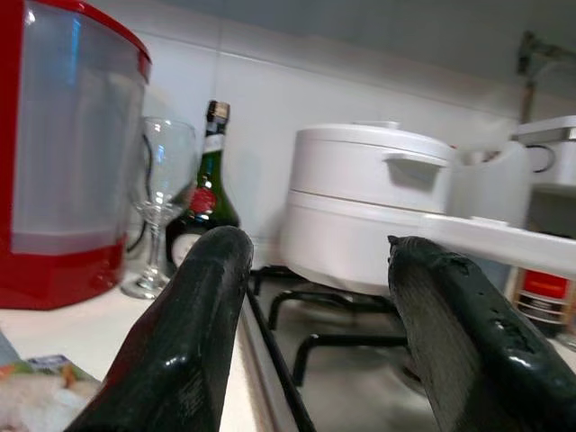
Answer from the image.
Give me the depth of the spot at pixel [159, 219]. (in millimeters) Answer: 435 mm
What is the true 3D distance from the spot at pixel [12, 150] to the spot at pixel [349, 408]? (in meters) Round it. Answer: 0.35 m
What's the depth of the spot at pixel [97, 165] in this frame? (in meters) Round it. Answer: 0.37 m
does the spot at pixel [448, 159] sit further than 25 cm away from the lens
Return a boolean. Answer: true
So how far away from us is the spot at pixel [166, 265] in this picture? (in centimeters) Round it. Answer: 47 cm
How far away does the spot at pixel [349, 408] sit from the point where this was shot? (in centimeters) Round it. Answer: 24 cm
